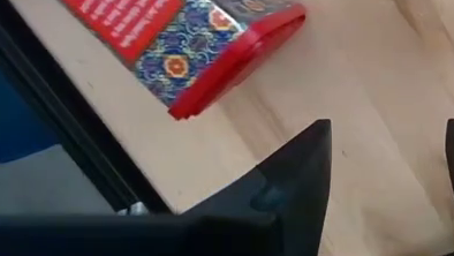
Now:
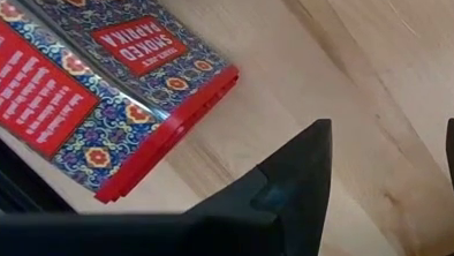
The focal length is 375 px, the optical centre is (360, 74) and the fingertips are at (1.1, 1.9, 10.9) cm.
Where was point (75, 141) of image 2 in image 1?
[156, 47]
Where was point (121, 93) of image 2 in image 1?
out of view
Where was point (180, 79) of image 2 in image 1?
[255, 2]
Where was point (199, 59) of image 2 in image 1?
out of view
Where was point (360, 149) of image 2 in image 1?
[420, 110]
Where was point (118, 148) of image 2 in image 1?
[197, 56]
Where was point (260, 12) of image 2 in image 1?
out of view
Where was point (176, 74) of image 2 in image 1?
out of view
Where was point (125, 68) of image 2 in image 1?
out of view
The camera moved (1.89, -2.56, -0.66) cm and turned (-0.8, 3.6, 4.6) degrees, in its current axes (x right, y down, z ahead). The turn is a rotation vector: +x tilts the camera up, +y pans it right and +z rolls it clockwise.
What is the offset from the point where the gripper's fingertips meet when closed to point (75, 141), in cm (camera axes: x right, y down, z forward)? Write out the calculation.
Same point in image 1: (156, 47)
Lens distortion: small
With the camera's turn undone = (156, 47) rotated by (0.8, -3.6, -4.6) degrees = (122, 59)
Disparity in y = 59 - 141 = -82 px
Pixels from centre = 59 - 74 = -15 px
Depth = (focal length · move down - pixels from centre · move ahead) / disparity = (375 · (-2.56) - (-15) · (-0.66)) / (-82) = (-960 - 9.9) / (-82) = -969.9 / (-82) = 11.8 cm
Right of the camera = (x - centre x) · depth / focal length = (75 - 360) · 11.8 / 375 = -9.0 cm
Down from the camera = (y - centre y) · depth / focal length = (141 - 74) · 11.8 / 375 = 2.1 cm
Offset = (right, down, depth) - fingertips = (-9.0, 2.1, 11.8) - (1.1, 1.9, 10.9) = (-10.1, 0.2, 0.9) cm
Between the fingers? no
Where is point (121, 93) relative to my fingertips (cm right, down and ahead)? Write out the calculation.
Same point in image 1: out of view, so can't triangulate
Estimated depth ≈ 11.3 cm
Right of the camera = (x - centre x) · depth / focal length = (121 - 360) · 11.3 / 375 = -7.2 cm
Down from the camera = (y - centre y) · depth / focal length = (93 - 74) · 11.3 / 375 = 0.6 cm
Offset = (right, down, depth) - fingertips = (-7.2, 0.6, 11.3) - (1.1, 1.9, 10.9) = (-8.3, -1.3, 0.4) cm
Between the fingers? no
